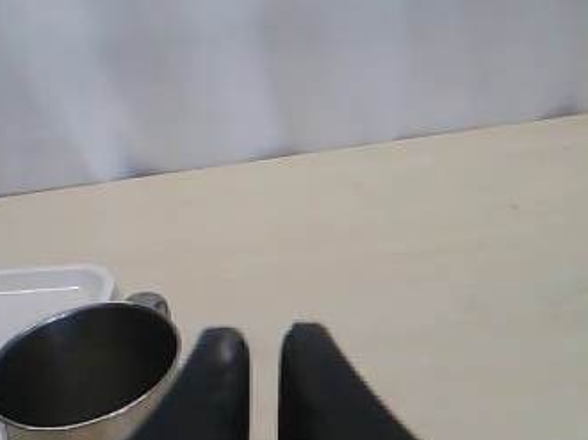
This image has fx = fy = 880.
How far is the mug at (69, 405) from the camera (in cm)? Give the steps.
True span ≈ 7.8 cm
Edge pixels: (3, 432), (175, 363)
Span in the image = sqrt((175 - 3)^2 + (432 - 363)^2) = 185 px
Distance = focal length * true span / span in the image = 880 * 7.8 / 185 = 37.1 cm
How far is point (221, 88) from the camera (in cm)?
70.1
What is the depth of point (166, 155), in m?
0.727
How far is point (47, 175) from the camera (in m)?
0.731
